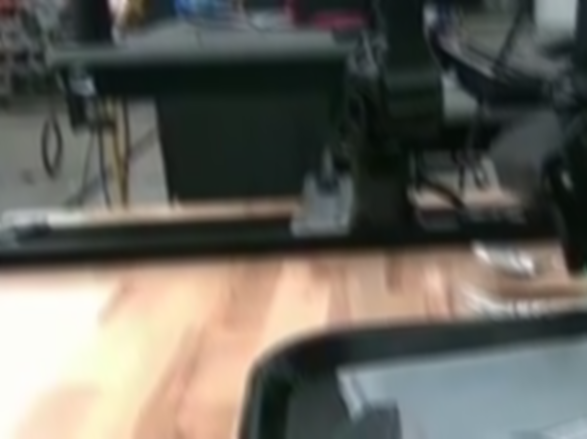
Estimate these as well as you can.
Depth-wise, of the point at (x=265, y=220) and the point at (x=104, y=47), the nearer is the point at (x=265, y=220).
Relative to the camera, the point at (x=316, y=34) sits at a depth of 1163 millimeters.
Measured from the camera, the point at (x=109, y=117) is 1270 millimeters away.
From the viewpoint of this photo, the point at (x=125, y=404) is 542 millimeters away.
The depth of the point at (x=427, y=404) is 468 millimeters.
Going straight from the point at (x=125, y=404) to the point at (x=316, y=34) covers 733 millimeters.
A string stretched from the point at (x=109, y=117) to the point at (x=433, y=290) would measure 731 millimeters.
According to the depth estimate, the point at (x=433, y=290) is 670 millimeters from the camera.
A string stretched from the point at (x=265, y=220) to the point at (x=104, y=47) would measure 442 millimeters.
